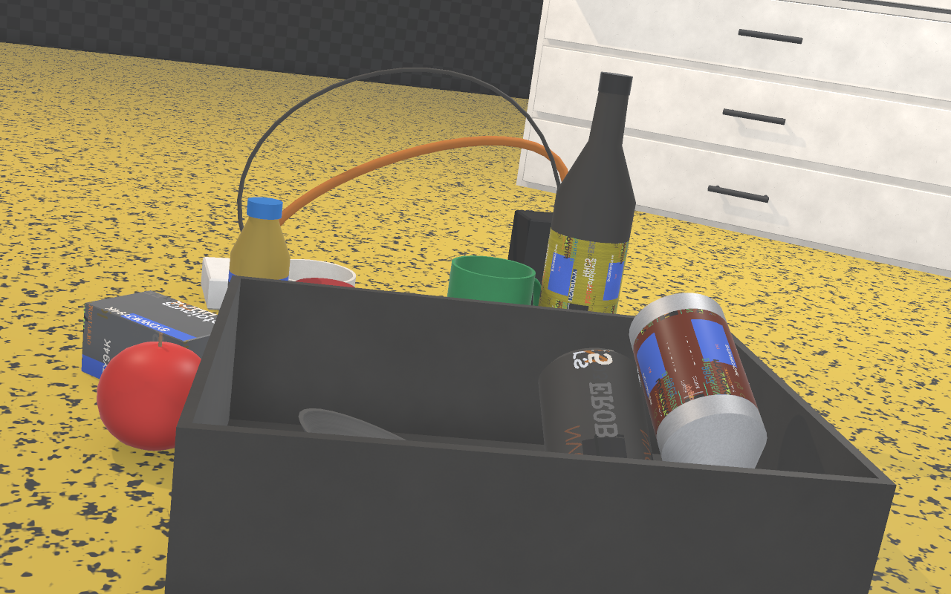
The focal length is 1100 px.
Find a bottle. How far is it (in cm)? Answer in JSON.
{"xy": [695, 383], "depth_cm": 68.1}
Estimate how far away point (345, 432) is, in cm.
74.5
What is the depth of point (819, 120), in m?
1.914
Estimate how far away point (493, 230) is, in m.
1.737
